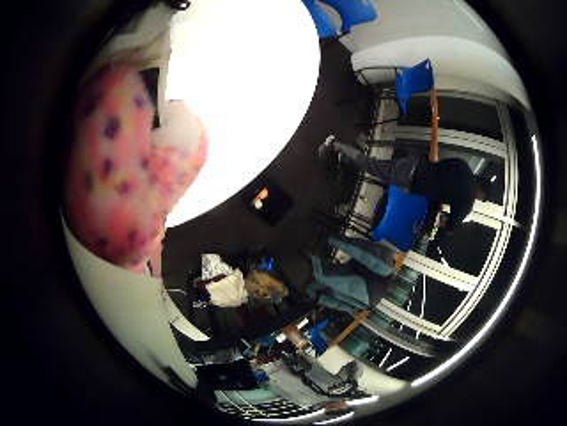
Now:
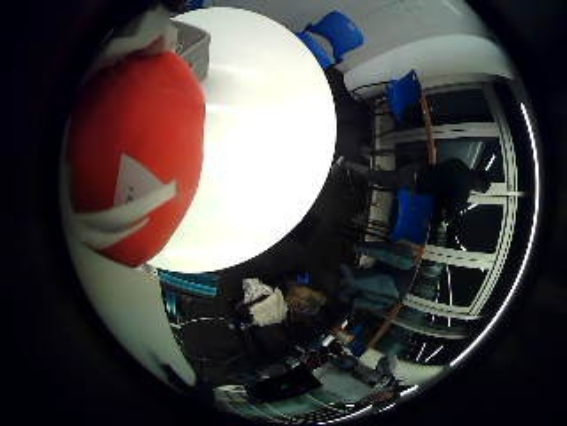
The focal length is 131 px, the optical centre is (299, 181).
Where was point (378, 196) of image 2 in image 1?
[367, 189]
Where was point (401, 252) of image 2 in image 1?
[380, 254]
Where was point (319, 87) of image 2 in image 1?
[302, 31]
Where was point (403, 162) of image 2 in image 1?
[401, 155]
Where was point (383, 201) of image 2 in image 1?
[372, 195]
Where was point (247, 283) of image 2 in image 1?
[206, 258]
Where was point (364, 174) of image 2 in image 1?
[355, 160]
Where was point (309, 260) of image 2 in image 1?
[279, 243]
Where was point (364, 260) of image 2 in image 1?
[339, 254]
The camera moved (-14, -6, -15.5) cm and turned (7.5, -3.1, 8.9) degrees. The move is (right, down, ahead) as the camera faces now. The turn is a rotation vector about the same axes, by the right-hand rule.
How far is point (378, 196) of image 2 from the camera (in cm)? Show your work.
Same point in image 1: (367, 189)
Lens distortion: too large to triangulate
Depth by eye ~ 224.0 cm
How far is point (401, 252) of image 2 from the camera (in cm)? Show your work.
Same point in image 1: (380, 254)
Lens distortion: too large to triangulate
Depth by eye ~ 89.7 cm
